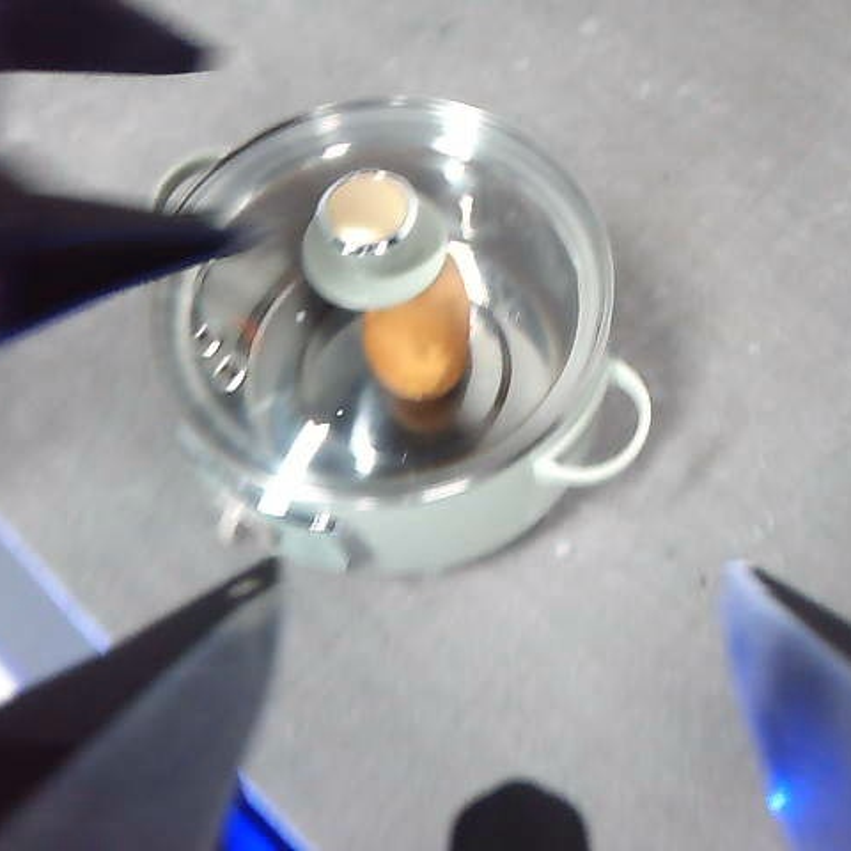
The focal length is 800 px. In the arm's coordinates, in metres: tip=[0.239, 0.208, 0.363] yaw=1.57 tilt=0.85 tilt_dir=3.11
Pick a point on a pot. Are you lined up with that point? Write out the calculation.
Pot: pixel (456, 515)
Where the gripper would land if lowered vertically: (477, 759)
Gap right in the image: about -0.015 m
Gap up in the image: about 0.102 m
Image right, in the arm's axes = (cos(yaw), sin(yaw)) = (cos(1.57), sin(1.57)) = (0.001, 1.000)
Image up, in the arm's axes = (-sin(yaw), cos(yaw)) = (-1.000, 0.001)
Move = gap right * image right + gap up * image up = -0.015 * (0.001, 1.000) + 0.102 * (-1.000, 0.001) = (-0.102, -0.015) m
New position = tip + move = (0.239, 0.208) + (-0.102, -0.015) = (0.137, 0.193) m
Distance to move = sqrt((-0.102)^2 + (-0.015)^2) = 0.103 m
Lined up (within 0.02 m)? 0.103 >= 0.02, so no
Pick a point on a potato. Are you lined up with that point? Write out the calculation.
Potato: pixel (417, 350)
Where the gripper would land if lowered vertically: (477, 759)
Gap right in the image: about -0.040 m
Gap up in the image: about 0.200 m
Image right, in the arm's axes = (cos(yaw), sin(yaw)) = (cos(1.57), sin(1.57)) = (0.001, 1.000)
Image up, in the arm's axes = (-sin(yaw), cos(yaw)) = (-1.000, 0.001)
Move = gap right * image right + gap up * image up = -0.040 * (0.001, 1.000) + 0.200 * (-1.000, 0.001) = (-0.200, -0.040) m
New position = tip + move = (0.239, 0.208) + (-0.200, -0.040) = (0.039, 0.168) m
Distance to move = sqrt((-0.200)^2 + (-0.040)^2) = 0.204 m
Lined up (within 0.02 m)? 0.204 >= 0.02, so no
